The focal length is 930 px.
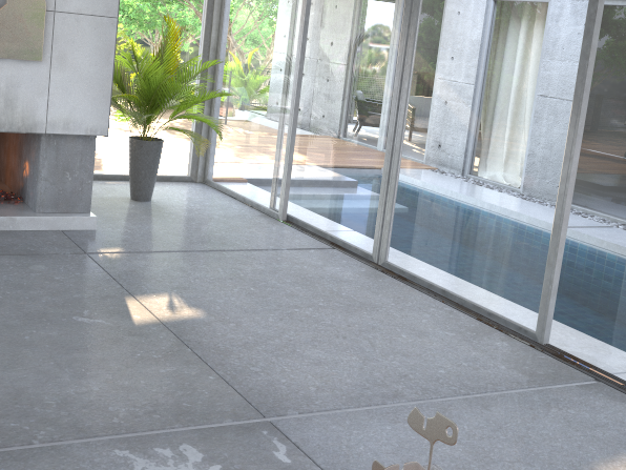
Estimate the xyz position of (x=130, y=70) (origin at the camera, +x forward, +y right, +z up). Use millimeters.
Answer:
(9509, -1894, 1701)

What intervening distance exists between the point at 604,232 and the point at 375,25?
3944mm

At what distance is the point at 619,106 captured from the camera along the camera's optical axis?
10725 millimetres

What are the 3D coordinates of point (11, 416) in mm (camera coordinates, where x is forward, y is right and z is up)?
(4040, -1312, -789)

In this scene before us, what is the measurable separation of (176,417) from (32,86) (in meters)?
3.65

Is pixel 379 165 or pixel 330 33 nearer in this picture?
pixel 379 165

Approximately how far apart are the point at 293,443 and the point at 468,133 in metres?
3.11

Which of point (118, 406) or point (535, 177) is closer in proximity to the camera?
point (118, 406)

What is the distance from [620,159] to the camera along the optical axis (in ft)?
35.2

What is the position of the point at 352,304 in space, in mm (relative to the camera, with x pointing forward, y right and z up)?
(6353, 262, -464)

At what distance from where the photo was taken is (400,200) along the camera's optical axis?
7.24 metres

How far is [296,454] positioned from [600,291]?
4.47 meters

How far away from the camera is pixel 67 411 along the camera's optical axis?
13.7 ft

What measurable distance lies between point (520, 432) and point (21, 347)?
8.35ft

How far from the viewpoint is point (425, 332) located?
5.95 metres

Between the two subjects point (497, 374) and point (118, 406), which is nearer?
point (118, 406)

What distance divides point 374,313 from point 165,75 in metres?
3.68

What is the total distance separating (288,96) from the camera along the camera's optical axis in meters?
8.56

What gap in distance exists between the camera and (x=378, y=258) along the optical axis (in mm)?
7519

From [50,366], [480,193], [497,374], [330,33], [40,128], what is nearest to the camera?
[50,366]

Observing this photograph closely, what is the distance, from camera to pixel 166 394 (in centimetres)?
449

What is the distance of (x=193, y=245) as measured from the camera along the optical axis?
7388 millimetres

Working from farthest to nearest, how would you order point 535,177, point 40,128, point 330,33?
point 330,33, point 40,128, point 535,177
